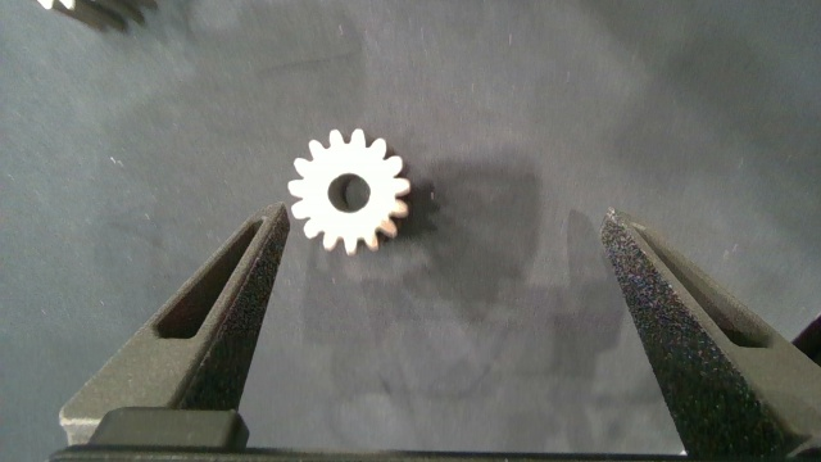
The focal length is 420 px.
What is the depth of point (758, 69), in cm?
15.5
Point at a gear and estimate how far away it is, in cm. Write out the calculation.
Pixel: (347, 161)
Edges: (291, 192), (407, 192)
Apparent span = 407 − 291 = 116 px
Actual span ≈ 4.0 cm
Depth = focal length × actual span ÷ apparent span = 420 × 4.0 ÷ 116 = 14.5 cm
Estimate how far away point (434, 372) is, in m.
0.175
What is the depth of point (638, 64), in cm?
15.7
